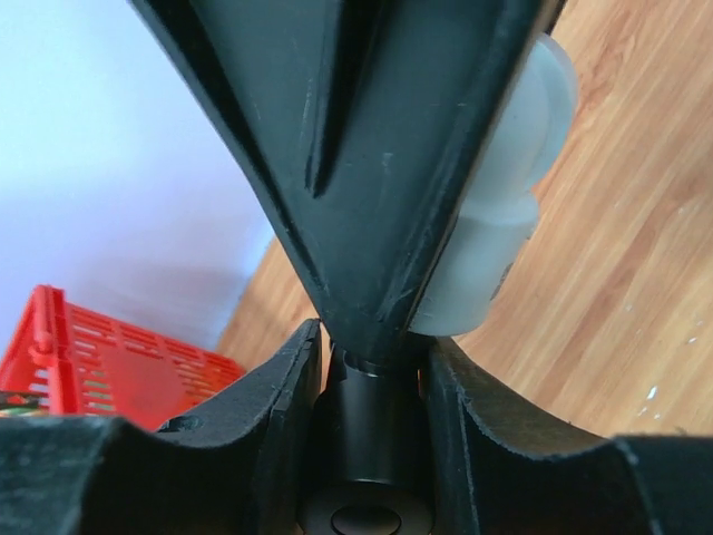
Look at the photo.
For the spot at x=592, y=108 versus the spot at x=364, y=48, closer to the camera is the spot at x=364, y=48.
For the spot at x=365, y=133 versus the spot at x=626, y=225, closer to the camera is the spot at x=365, y=133.
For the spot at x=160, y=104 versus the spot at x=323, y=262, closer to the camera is the spot at x=323, y=262.
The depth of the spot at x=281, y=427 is 8 centimetres.
